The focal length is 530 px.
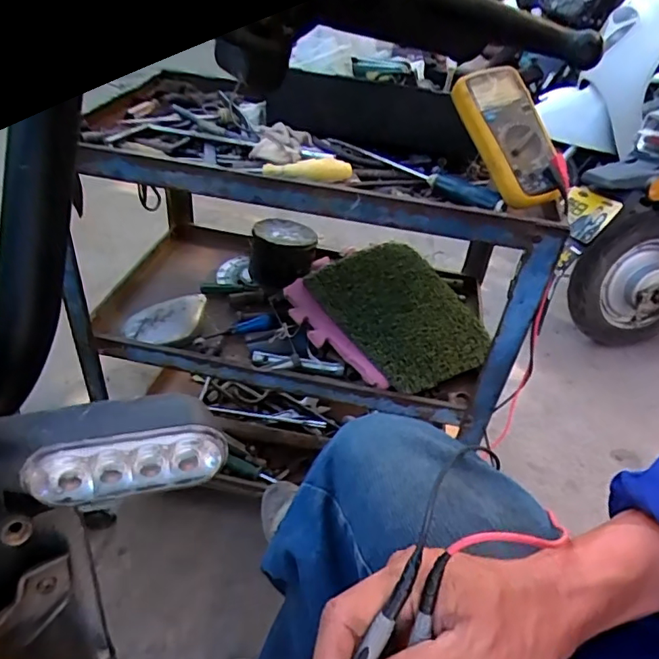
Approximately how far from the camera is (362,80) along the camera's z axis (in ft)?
2.18

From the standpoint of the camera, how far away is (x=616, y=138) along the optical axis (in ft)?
5.71

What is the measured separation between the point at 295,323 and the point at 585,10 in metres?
2.38

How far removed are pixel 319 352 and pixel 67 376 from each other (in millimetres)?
708

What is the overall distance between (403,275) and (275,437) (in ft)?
1.31

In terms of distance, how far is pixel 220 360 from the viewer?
0.77 m

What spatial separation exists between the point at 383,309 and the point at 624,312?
0.90 meters

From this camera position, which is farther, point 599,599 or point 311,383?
point 311,383

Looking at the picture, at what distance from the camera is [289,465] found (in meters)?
1.01

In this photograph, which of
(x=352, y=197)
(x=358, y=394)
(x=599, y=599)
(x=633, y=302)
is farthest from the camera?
(x=633, y=302)

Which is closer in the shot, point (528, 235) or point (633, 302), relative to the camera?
point (528, 235)

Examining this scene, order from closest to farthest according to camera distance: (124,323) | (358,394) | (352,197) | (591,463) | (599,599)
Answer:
(599,599) → (352,197) → (358,394) → (124,323) → (591,463)

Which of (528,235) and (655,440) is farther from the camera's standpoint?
(655,440)

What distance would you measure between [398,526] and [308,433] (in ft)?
2.27

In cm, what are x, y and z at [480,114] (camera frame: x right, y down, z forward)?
(17.4, -24.8, 60.8)

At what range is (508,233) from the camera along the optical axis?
1.901 ft

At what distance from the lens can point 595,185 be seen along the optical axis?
53.10 inches

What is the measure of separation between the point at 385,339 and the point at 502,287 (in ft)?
2.92

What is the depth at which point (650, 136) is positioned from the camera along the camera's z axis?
131.2cm

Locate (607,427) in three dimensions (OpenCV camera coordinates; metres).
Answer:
(0.667, 0.236, 1.265)

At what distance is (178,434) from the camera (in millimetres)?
162

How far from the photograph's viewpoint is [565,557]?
0.29 meters

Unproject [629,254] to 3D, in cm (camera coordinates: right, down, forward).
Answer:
(76.6, -19.3, 134.8)
